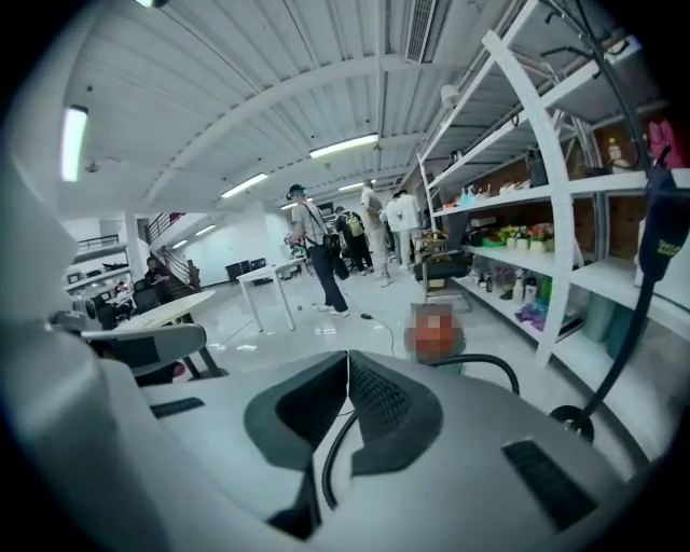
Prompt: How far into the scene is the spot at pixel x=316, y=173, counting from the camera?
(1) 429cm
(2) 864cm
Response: 1

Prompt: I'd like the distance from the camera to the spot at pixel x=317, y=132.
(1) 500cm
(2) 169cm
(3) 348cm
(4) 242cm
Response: 4

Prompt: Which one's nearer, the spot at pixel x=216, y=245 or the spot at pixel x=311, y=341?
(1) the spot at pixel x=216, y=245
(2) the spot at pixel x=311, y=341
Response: 2

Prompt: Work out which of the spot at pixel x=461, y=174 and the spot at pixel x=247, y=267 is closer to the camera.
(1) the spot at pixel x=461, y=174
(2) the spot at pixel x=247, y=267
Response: 1

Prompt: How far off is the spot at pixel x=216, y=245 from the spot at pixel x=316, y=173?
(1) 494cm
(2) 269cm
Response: 1

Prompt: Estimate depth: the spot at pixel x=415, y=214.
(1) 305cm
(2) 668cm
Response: 1

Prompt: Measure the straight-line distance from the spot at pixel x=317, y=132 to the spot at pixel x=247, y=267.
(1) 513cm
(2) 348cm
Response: 1

